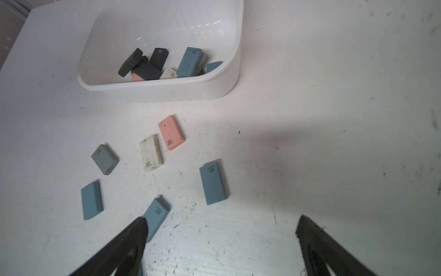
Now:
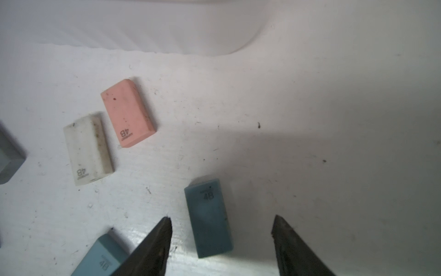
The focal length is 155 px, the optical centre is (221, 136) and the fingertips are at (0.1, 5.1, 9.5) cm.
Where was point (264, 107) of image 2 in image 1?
[241, 122]
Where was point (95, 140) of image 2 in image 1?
[155, 147]
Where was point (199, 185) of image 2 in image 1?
[207, 165]
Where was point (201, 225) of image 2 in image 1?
[208, 187]
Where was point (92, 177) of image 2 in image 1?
[153, 165]
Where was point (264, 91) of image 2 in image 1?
[241, 114]
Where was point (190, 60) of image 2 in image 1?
[202, 102]
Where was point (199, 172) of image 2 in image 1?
[207, 160]
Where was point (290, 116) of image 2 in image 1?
[256, 125]
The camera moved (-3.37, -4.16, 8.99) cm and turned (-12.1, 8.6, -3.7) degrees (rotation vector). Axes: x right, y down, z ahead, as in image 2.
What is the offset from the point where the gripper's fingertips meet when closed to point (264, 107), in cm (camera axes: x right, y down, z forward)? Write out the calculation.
In image 1: (241, 122)
Lens distortion: small
Without the rotation = (241, 122) rotated by (12.1, -8.6, 3.7) degrees = (220, 89)
Disparity in x = 220 - 264 = -44 px
Pixels from centre = 220 - 221 = -1 px
Depth = (focal length * move right - pixels from centre * move ahead) / disparity = (155 * (-3.37) - (-1) * 8.99) / (-44) = (-522.35 - (-8.99)) / (-44) = -513.36 / (-44) = 11.7 cm
Right of the camera = (x - centre x) * depth / focal length = (264 - 221) * 11.7 / 155 = 3.2 cm
Down from the camera = (y - centre y) * depth / focal length = (107 - 136) * 11.7 / 155 = -2.2 cm
From the fingertips = (right, down, depth) - fingertips = (3.2, -2.2, 11.7) - (0.1, 5.1, 9.5) = (3.1, -7.3, 2.2) cm
Between the fingers? no
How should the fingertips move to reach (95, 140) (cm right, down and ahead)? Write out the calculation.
In image 1: (155, 147)
Lens distortion: small
Without the rotation = (155, 147) rotated by (12.1, -8.6, 3.7) degrees = (125, 108)
Disparity in y = 108 - 140 = -32 px
Pixels from centre = 108 - 136 = -28 px
Depth = (focal length * move down - pixels from centre * move ahead) / disparity = (155 * (-4.16) - (-28) * 8.99) / (-32) = (-644.8 - (-251.72)) / (-32) = -393.08 / (-32) = 12.3 cm
Right of the camera = (x - centre x) * depth / focal length = (95 - 221) * 12.3 / 155 = -10.0 cm
Down from the camera = (y - centre y) * depth / focal length = (140 - 136) * 12.3 / 155 = 0.3 cm
From the fingertips = (right, down, depth) - fingertips = (-10.0, 0.3, 12.3) - (0.1, 5.1, 9.5) = (-10.1, -4.8, 2.8) cm
Between the fingers? no
